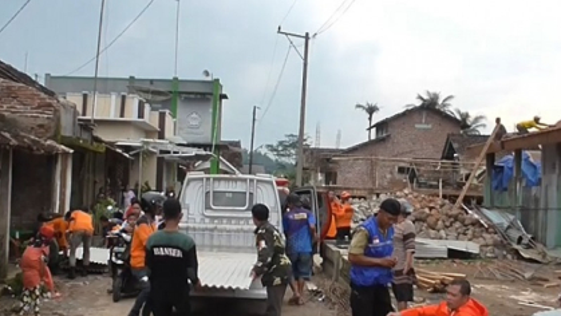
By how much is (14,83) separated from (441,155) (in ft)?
128

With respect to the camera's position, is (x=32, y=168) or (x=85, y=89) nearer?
(x=32, y=168)

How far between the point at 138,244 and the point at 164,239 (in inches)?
117

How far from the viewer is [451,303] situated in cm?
655

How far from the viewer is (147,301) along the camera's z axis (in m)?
9.70

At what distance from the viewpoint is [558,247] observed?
69.9 ft

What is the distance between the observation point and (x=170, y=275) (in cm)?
810

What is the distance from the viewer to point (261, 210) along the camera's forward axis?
909cm

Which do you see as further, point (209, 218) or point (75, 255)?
point (75, 255)

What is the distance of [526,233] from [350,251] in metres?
16.0

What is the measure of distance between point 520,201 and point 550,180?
1.43 meters

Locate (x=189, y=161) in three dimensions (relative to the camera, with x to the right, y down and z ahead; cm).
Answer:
(-432, 16, 3907)

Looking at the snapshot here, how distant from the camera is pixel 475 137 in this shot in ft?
154

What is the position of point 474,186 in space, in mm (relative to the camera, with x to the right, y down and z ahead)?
(7416, 1100, 31422)

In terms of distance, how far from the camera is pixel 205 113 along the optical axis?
52080 mm

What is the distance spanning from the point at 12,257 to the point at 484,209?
13865mm

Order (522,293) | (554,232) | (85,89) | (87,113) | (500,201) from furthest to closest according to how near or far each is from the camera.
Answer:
(85,89) > (87,113) > (500,201) > (554,232) > (522,293)

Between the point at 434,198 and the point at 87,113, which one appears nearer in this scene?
the point at 434,198

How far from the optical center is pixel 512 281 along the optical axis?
1639 centimetres

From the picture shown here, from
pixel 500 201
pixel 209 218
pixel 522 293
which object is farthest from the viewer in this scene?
pixel 500 201

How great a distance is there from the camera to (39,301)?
11.2 meters

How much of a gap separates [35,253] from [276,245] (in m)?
3.71

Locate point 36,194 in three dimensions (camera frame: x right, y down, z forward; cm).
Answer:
(-541, 82, 1827)
